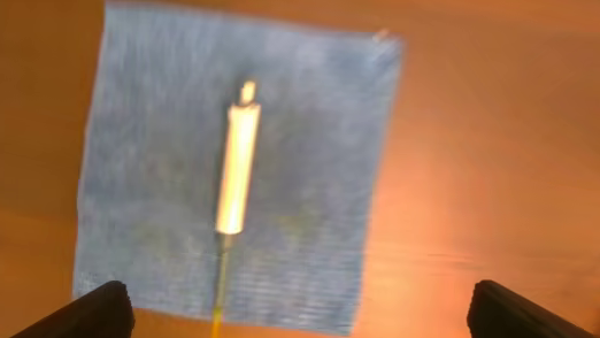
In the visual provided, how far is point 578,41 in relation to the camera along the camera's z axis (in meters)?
0.397

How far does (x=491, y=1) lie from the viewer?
0.390 m

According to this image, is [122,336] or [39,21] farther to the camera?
[39,21]

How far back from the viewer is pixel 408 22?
38.6 centimetres

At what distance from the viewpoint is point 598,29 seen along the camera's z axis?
0.398 m

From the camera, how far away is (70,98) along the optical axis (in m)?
0.368

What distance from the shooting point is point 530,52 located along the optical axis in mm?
394

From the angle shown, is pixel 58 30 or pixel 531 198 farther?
pixel 531 198

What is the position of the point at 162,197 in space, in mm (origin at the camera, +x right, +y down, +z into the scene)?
(-139, 28, 374)

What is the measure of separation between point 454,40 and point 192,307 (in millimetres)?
387

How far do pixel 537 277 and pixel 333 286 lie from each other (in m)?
0.219

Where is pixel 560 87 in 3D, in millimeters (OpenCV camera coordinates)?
(275, -86, 398)

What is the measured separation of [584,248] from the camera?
0.405 m

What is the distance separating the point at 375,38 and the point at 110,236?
13.24 inches

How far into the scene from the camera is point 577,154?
15.80 inches

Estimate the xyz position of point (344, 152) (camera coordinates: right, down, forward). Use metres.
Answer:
(0.045, -0.017, 0.383)

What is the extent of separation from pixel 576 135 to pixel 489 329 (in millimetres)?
412

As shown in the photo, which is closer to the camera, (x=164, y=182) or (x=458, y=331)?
(x=164, y=182)

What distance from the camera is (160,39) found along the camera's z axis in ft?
1.209

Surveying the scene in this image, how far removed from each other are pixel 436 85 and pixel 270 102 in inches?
6.79

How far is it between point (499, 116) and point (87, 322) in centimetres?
41.5
